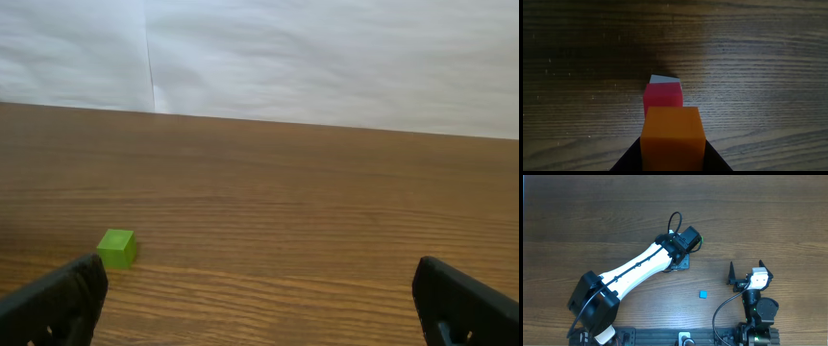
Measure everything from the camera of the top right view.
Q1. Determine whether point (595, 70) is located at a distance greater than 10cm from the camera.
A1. yes

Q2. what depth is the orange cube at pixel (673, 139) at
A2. around 7.7cm

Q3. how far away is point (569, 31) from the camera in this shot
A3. around 15.0cm

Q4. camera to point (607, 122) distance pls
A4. around 17.6cm

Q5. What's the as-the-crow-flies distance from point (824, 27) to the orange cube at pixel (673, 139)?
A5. around 17.4cm

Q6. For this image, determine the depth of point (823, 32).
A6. around 16.4cm

